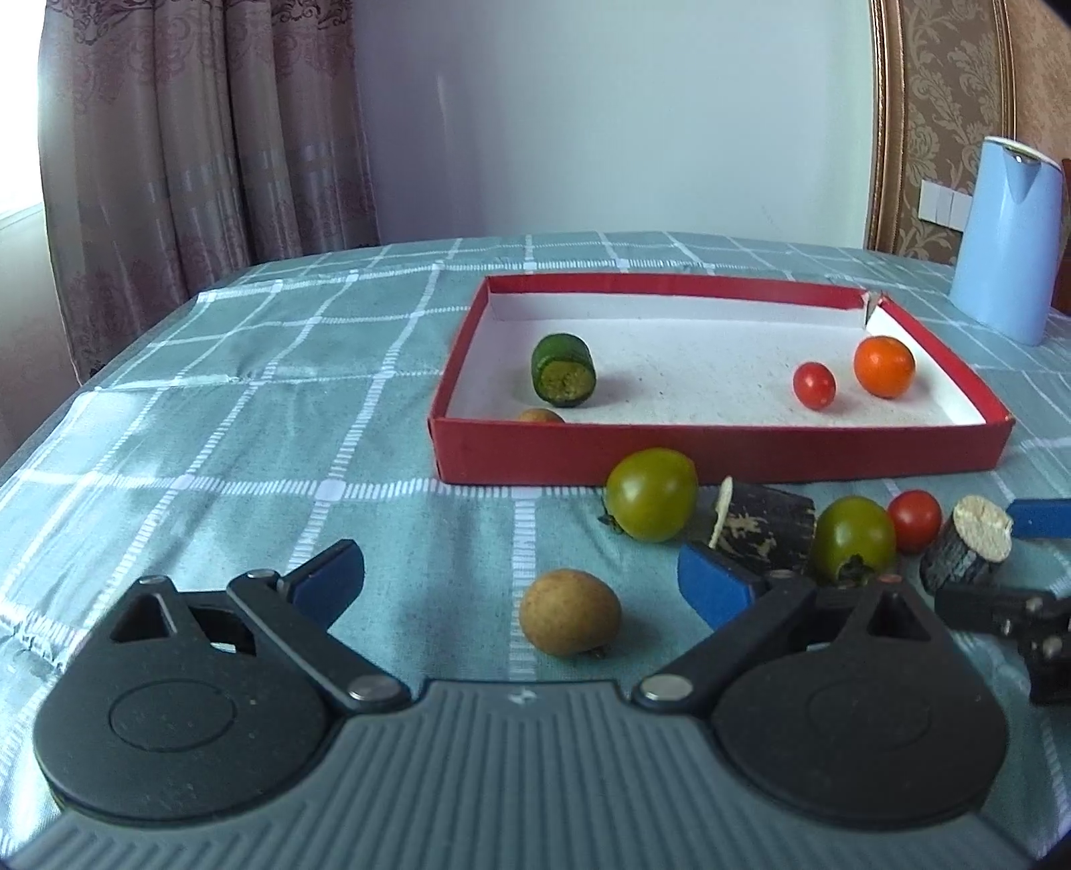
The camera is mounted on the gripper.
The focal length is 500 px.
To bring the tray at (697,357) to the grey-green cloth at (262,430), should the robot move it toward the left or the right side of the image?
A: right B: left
B: left
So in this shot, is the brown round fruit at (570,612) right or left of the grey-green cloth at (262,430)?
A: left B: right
B: right
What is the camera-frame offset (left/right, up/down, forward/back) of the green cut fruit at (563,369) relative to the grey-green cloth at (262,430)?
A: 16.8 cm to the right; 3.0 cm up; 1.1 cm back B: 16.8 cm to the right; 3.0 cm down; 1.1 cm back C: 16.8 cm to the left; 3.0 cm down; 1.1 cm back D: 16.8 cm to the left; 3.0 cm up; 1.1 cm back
A: 16.8 cm to the right; 3.0 cm up; 1.1 cm back
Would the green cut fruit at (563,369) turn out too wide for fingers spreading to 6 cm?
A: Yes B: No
B: No
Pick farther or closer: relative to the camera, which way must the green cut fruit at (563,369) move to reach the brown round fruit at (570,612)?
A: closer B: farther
A: closer
